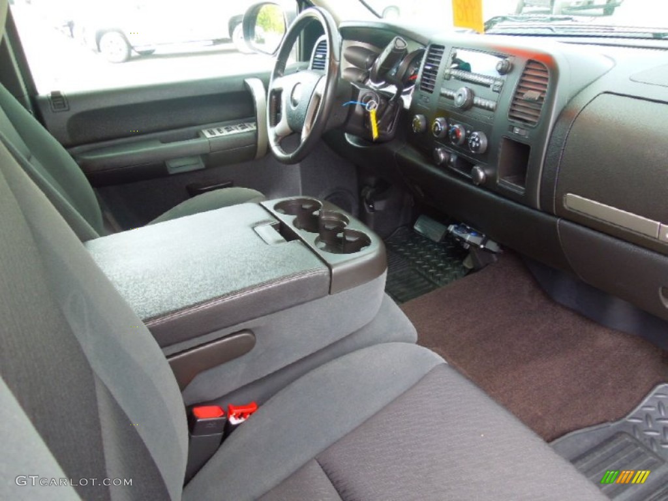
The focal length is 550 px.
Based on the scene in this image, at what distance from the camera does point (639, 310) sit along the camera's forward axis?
5.27 feet

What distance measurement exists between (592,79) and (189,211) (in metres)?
1.00

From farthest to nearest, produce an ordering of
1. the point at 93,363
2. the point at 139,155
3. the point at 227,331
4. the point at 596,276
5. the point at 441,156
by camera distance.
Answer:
the point at 139,155
the point at 441,156
the point at 596,276
the point at 227,331
the point at 93,363

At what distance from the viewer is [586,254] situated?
1.28 meters

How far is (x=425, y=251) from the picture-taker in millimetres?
2143

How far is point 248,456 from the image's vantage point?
0.78 meters

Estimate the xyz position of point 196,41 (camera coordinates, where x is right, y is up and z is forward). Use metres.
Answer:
(-0.54, 0.82, 2.17)

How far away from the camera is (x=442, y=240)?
84.4 inches

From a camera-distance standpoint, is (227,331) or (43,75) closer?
(227,331)

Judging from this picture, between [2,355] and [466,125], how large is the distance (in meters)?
1.28

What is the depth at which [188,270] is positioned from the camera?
892 mm

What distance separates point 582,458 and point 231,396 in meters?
0.89

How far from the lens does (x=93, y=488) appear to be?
1.45 ft

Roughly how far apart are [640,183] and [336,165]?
135cm

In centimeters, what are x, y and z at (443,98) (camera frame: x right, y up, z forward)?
(30, 41, 151)

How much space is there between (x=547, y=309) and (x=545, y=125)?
0.78 metres

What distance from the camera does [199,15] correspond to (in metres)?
2.14

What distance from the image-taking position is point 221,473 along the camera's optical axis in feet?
2.51

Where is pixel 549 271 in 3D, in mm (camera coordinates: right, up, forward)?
(712, -70, 1832)

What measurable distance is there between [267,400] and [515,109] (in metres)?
0.87

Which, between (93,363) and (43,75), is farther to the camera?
(43,75)

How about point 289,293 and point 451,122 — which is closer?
point 289,293

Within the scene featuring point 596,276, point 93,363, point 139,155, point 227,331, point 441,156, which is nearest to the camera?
point 93,363
